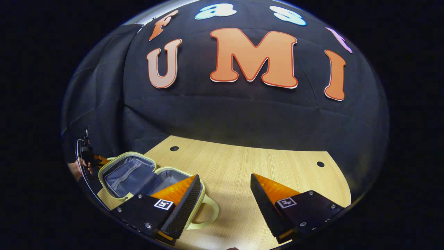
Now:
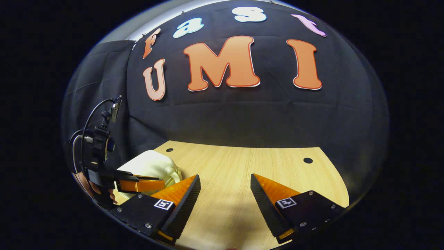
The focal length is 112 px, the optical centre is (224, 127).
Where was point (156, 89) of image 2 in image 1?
[163, 74]
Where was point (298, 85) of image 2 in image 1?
[327, 94]
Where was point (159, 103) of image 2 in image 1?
[165, 91]
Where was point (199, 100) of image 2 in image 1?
[221, 93]
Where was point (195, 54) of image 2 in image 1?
[226, 39]
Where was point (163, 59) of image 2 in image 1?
[179, 40]
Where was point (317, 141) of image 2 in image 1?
[327, 146]
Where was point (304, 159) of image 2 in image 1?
[317, 163]
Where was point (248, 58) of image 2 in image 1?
[290, 58]
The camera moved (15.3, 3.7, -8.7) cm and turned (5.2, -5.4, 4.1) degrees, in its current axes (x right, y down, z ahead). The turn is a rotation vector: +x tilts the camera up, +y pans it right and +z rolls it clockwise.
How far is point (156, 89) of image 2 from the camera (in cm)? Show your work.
Match in image 1: (163, 74)
Lens distortion: too large to triangulate
Estimated depth ≈ 59.3 cm
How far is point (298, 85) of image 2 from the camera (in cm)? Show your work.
Match in image 1: (327, 94)
Lens distortion: too large to triangulate
Estimated depth ≈ 38.0 cm
